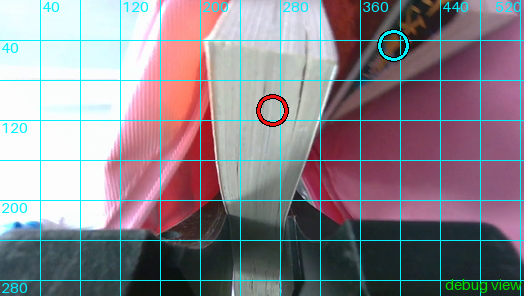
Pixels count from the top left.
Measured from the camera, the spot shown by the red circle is six centimetres away.
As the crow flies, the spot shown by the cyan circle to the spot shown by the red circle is twelve centimetres.
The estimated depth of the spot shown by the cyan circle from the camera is fifteen centimetres.
